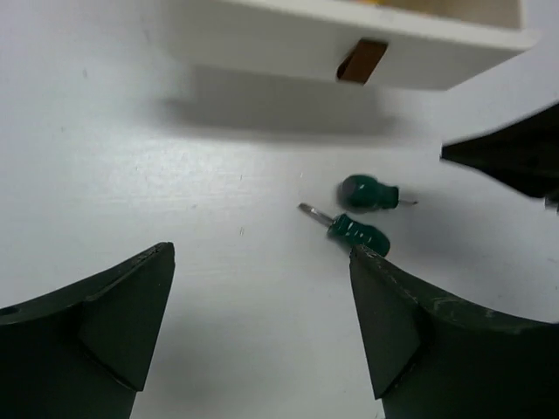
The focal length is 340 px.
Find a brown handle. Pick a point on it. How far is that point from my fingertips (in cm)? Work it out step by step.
Where the fingertips would meet: pixel (260, 251), depth ≈ 14.9 cm
Brown handle: pixel (361, 59), depth ≈ 22.9 cm
Forward = object depth - fingertip depth = 22.9 - 14.9 = 8.0 cm
Right of the fingertips ≈ 6.5 cm
Down from the fingertips ≈ -12.0 cm
Distance = √(forward² + right² + down²) = √(8.0² + 6.5² + (-12.0)²) = 15.8 cm
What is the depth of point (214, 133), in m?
0.321
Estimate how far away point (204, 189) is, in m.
0.315
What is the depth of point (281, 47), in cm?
22.4
